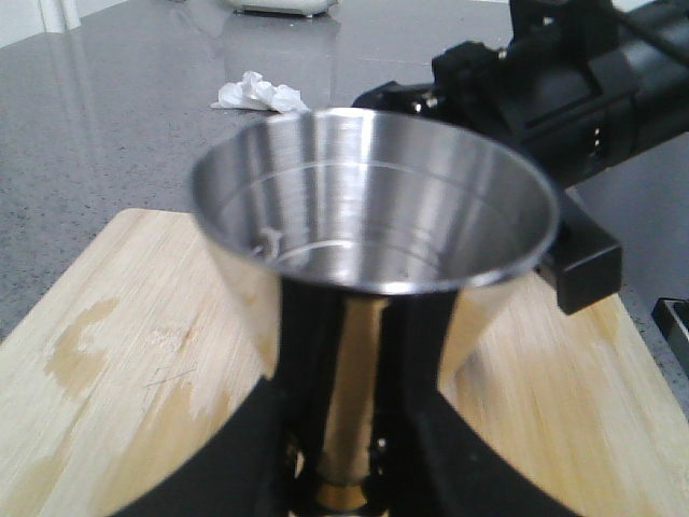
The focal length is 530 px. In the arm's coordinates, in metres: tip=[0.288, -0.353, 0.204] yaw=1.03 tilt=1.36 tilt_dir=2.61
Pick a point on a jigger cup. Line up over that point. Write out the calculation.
Jigger cup: at (367, 231)
Where the gripper would land: (343, 387)
Error right in the image ~ 0.003 m
Error up in the image ~ -0.002 m
Image right, in the arm's axes = (cos(yaw), sin(yaw)) = (cos(1.03), sin(1.03)) = (0.515, 0.857)
Image up, in the arm's axes = (-sin(yaw), cos(yaw)) = (-0.857, 0.515)
Move = error right * image right + error up * image up = 0.003 * (0.515, 0.857) + (-0.002) * (-0.857, 0.515) = (0.003, 0.002) m
New position = tip + move = (0.288, -0.353) + (0.003, 0.002) = (0.291, -0.351) m
Distance to move = sqrt(0.003**2 + 0.002**2) = 0.004 m
Lined up before moving (within 0.02 m)? 0.004 < 0.02, so yes
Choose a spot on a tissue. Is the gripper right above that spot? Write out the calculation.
Tissue: at (250, 94)
Where the gripper would land: (343, 387)
Error right in the image ~ -0.088 m
Error up in the image ~ 0.414 m
Image right, in the arm's axes = (cos(yaw), sin(yaw)) = (cos(1.03), sin(1.03)) = (0.515, 0.857)
Image up, in the arm's axes = (-sin(yaw), cos(yaw)) = (-0.857, 0.515)
Move = error right * image right + error up * image up = -0.088 * (0.515, 0.857) + 0.414 * (-0.857, 0.515) = (-0.400, 0.138) m
New position = tip + move = (0.288, -0.353) + (-0.400, 0.138) = (-0.112, -0.215) m
Distance to move = sqrt((-0.400)**2 + 0.138**2) = 0.423 m
Lined up (within 0.02 m)? 0.423 >= 0.02, so no
